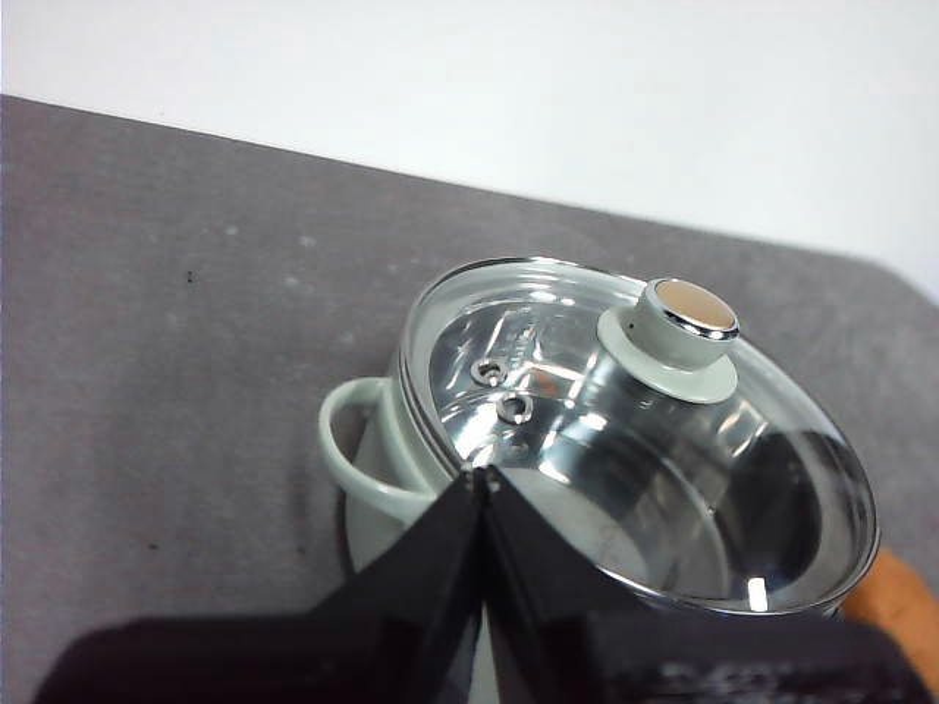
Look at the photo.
How far do I shift left or right to line up with the lid at (644, 440)? 10 cm to the right
Along the direction of approach, how far does the lid at (644, 440) lie ahead of the tips? 25 cm
